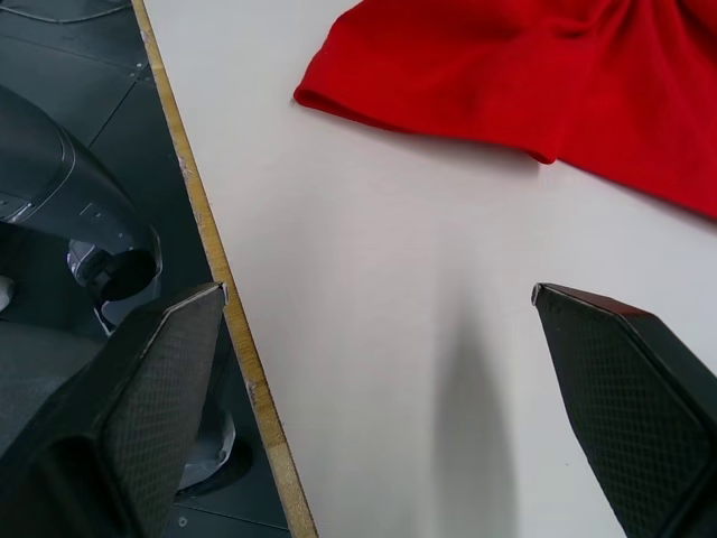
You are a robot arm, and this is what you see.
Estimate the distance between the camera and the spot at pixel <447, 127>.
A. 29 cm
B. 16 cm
B
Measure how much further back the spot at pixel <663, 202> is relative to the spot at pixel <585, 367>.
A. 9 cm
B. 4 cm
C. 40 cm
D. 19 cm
A
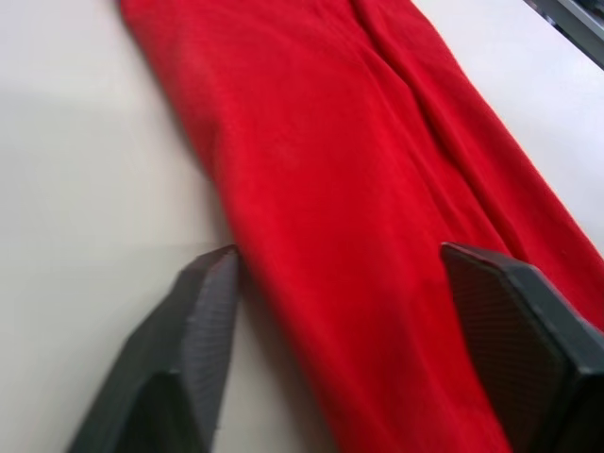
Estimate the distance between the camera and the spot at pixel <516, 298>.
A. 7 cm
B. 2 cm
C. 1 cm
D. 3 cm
A
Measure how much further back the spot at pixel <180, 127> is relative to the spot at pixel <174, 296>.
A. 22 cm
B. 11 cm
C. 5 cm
C
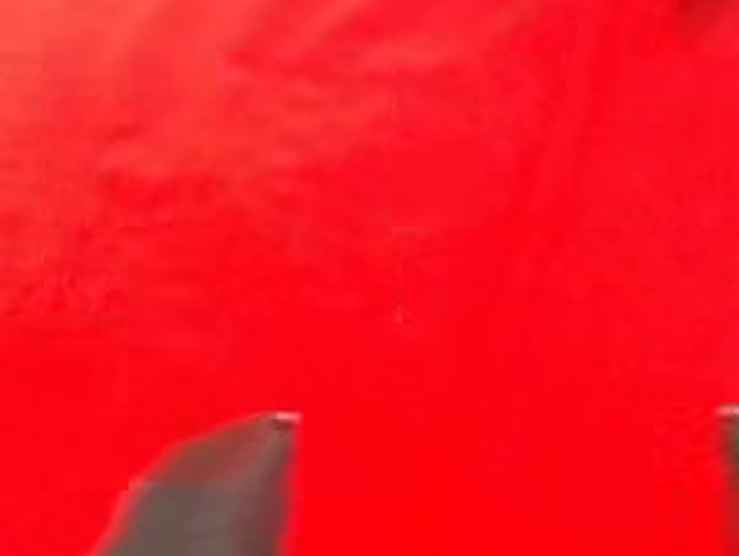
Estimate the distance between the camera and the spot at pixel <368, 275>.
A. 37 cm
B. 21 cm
B
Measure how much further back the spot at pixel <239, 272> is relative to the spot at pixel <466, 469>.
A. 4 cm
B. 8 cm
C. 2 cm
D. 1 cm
A
